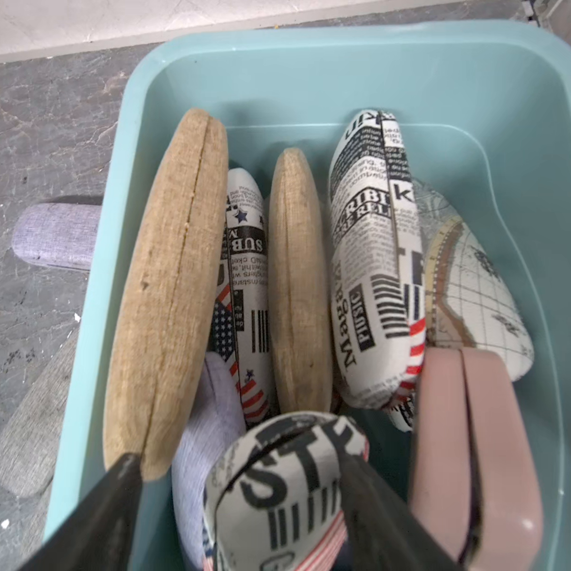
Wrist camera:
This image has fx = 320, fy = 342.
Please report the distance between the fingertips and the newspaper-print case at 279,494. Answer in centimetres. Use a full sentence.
Measured from the fingertips, the newspaper-print case at 279,494 is 1.1 cm away.

